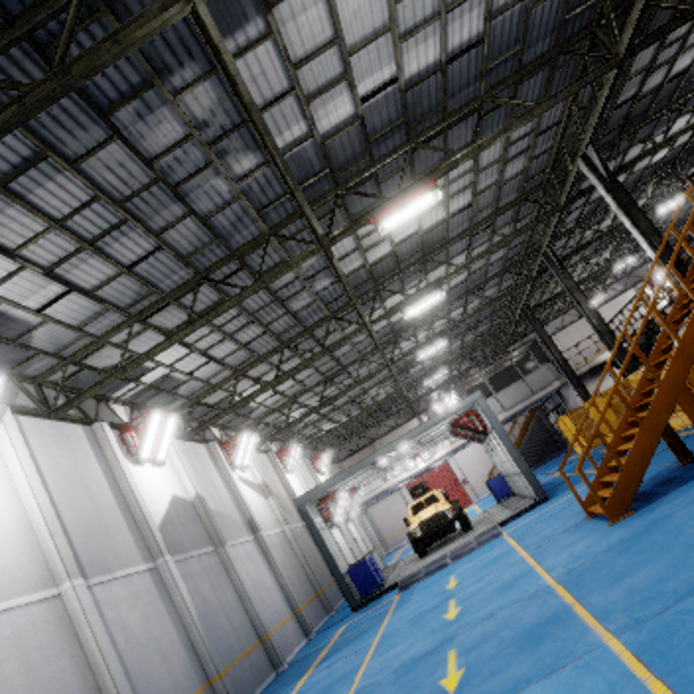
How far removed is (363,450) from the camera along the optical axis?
51168mm

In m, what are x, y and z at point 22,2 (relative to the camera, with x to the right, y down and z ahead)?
(-3.73, -3.93, 7.29)

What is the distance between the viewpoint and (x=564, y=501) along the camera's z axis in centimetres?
1920

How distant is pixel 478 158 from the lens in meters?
17.3

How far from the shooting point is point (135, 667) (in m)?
12.1

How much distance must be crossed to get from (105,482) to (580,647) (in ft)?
39.1

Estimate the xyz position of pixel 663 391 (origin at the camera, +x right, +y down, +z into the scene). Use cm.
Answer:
(609, 89, 1235)

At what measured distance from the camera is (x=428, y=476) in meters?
50.0

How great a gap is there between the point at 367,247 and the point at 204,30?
11.5 m

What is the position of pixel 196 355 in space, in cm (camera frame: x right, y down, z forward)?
(-460, 31, 1898)

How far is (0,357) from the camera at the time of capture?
526 inches

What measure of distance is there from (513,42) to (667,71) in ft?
27.9

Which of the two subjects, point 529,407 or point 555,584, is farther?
point 529,407

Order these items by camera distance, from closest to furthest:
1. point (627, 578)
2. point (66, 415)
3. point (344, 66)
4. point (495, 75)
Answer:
point (627, 578)
point (344, 66)
point (495, 75)
point (66, 415)

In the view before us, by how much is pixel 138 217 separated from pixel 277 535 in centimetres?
1701

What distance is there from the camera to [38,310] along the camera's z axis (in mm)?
12530

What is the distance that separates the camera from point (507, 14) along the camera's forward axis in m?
12.5

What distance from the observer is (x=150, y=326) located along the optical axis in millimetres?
14664

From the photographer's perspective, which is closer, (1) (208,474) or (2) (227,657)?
(2) (227,657)

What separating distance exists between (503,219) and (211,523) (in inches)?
574

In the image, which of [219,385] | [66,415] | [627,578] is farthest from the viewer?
[219,385]

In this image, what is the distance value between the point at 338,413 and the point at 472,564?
2180cm

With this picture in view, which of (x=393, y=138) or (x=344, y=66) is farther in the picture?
(x=393, y=138)
